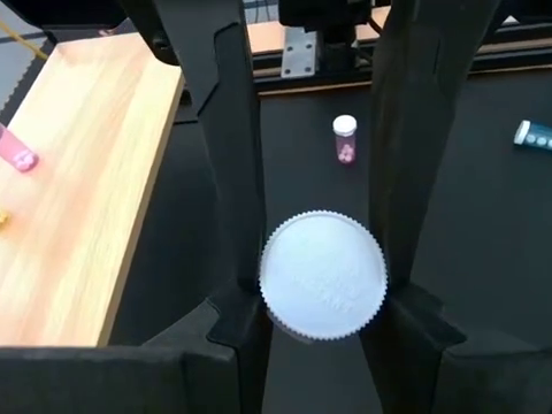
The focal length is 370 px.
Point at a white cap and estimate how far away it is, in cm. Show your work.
Location: (323, 265)
Edges: (323, 211), (323, 338)
Apparent size = 338 − 211 = 127 px
Real size ≈ 2.6 cm
Depth = focal length × real size ÷ apparent size = 370 × 2.6 ÷ 127 = 7.6 cm
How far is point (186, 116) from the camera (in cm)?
57.6
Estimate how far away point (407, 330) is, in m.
0.067
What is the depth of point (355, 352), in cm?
35.6
